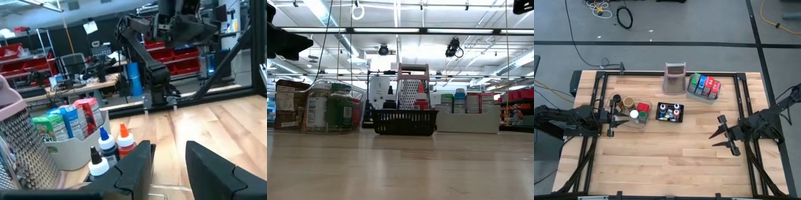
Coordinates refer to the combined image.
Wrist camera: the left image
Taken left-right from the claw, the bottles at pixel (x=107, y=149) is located 9 centimeters left.
